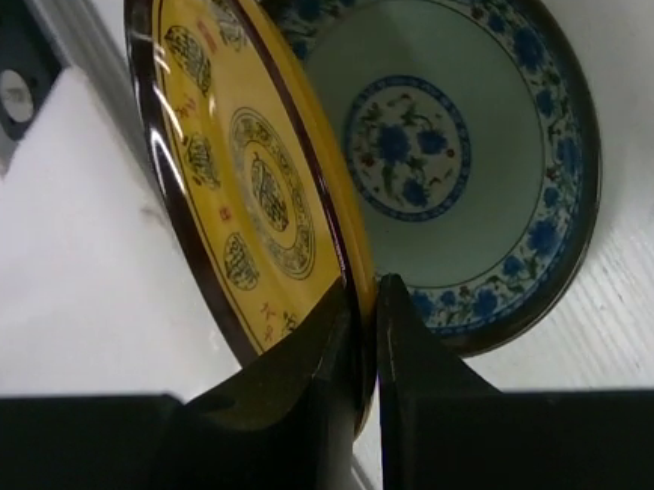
**Is the spot at (406, 317) more distant from the camera than 200 mm?**
No

**Say the depth of the spot at (641, 403). [millimeters]**
~32 mm

**Could you estimate how far the spot at (152, 223) is from the camera, in millimeters?**
~320 mm

